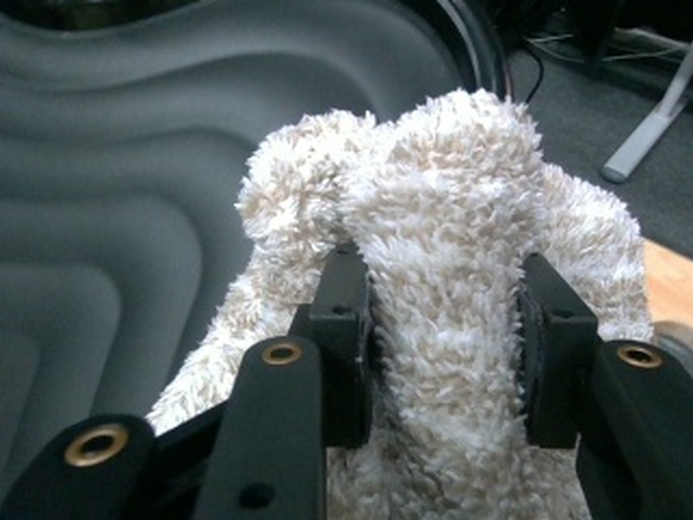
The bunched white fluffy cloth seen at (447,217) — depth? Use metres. 0.091
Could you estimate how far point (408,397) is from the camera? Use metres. 0.083
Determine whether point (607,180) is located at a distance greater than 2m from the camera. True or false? false
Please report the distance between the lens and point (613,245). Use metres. 0.105
